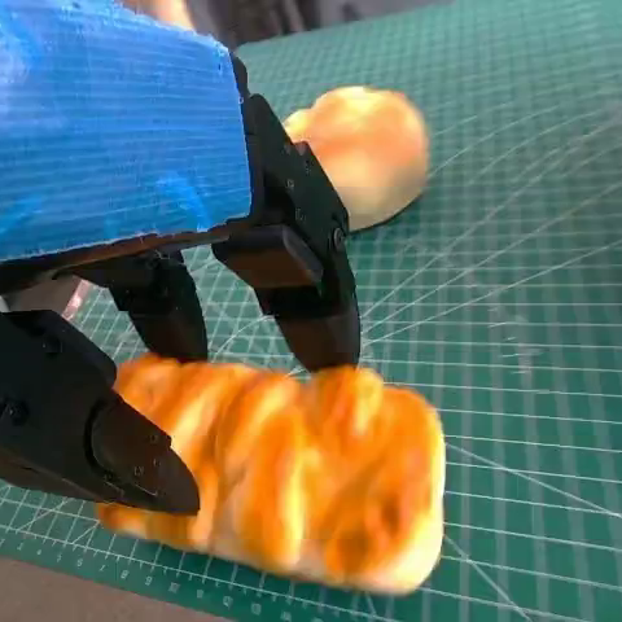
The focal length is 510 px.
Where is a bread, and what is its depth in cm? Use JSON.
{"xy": [319, 473], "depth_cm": 13.0}
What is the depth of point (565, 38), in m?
0.30
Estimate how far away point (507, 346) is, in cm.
18.2
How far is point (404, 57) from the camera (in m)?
0.35
